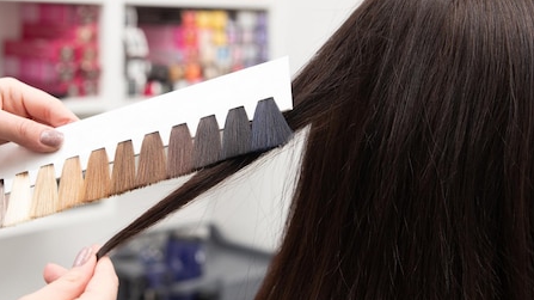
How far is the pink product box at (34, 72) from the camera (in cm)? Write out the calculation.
Edges: (3, 64), (74, 78)
Physical span: about 19.9 cm
Span in pixels = sqrt((74 - 3)^2 + (78 - 64)^2) = 72 px
Focal length: about 760 px
Depth = focal length * physical span / span in pixels = 760 * 19.9 / 72 = 210.1 cm
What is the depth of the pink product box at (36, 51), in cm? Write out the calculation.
Edges: (2, 48), (78, 53)
Physical span: about 21.0 cm
Span in pixels = sqrt((78 - 2)^2 + (53 - 48)^2) = 76 px
Depth = focal length * physical span / span in pixels = 760 * 21.0 / 76 = 210.0 cm
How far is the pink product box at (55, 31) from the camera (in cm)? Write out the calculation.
Edges: (21, 30), (98, 32)
Physical span: about 21.9 cm
Span in pixels = sqrt((98 - 21)^2 + (32 - 30)^2) = 77 px
Depth = focal length * physical span / span in pixels = 760 * 21.9 / 77 = 216.2 cm
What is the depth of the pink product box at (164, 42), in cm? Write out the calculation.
Edges: (141, 29), (181, 29)
Physical span: about 13.1 cm
Span in pixels = 181 - 141 = 40 px
Depth = focal length * physical span / span in pixels = 760 * 13.1 / 40 = 248.9 cm
